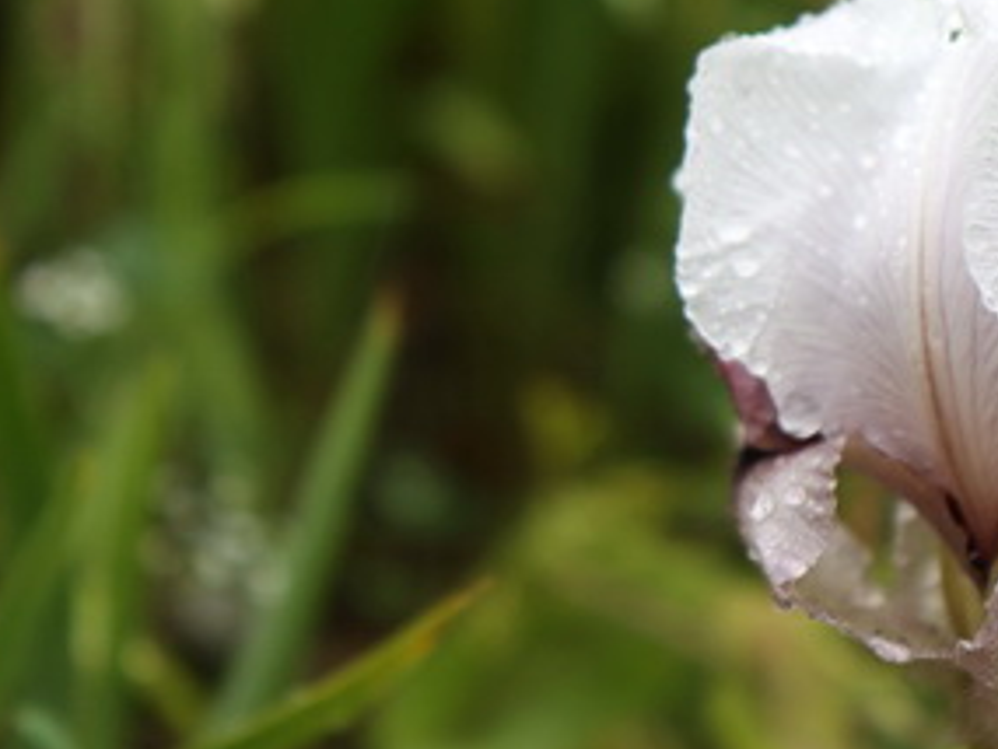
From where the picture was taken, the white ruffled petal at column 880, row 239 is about 444 mm away.
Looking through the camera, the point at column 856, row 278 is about 448 mm away.
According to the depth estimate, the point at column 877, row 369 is 452 mm from the camera.
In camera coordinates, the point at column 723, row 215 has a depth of 446 mm.
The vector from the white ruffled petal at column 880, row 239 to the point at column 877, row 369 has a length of 16 mm.
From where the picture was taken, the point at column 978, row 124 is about 436 mm away.
